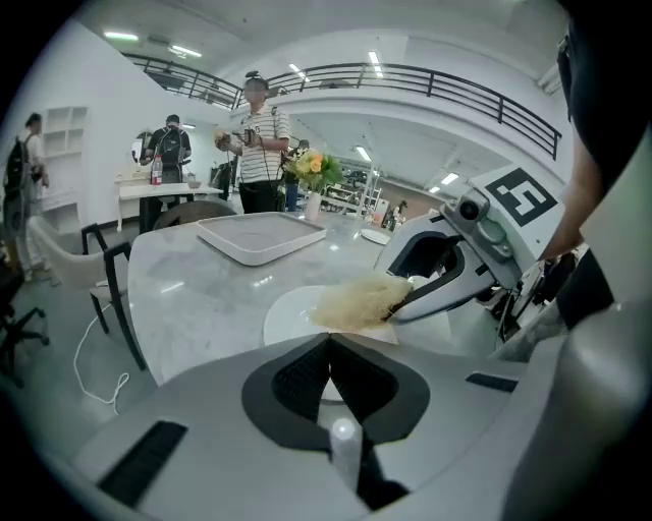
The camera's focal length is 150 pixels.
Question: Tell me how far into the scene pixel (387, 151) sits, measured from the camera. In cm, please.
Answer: 354.3

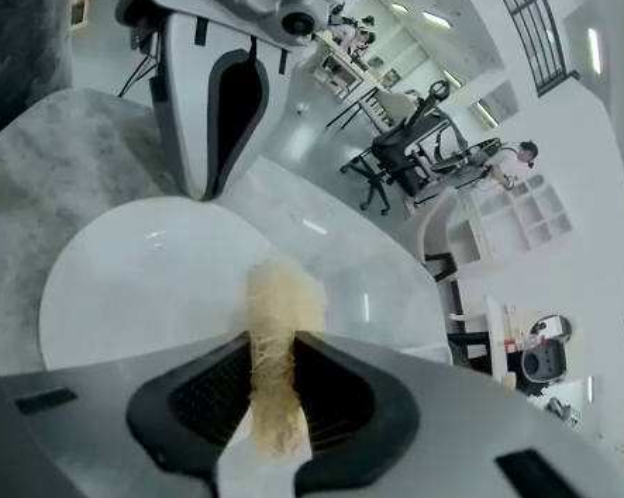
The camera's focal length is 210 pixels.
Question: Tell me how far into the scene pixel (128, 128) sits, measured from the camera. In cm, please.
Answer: 11.2

